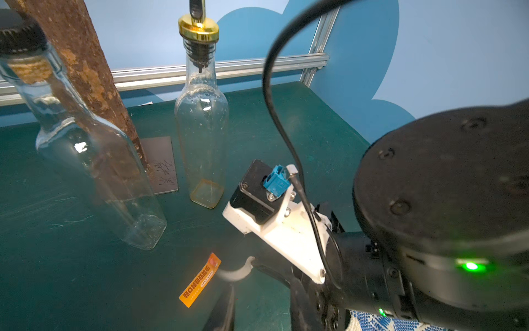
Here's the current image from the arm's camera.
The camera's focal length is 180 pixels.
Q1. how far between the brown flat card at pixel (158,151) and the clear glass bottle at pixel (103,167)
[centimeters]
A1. 24.6 cm

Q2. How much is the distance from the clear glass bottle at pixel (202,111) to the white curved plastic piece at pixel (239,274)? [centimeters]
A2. 23.4 cm

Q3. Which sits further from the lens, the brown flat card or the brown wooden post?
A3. the brown flat card

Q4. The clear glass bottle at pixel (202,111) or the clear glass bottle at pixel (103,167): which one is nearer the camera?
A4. the clear glass bottle at pixel (103,167)

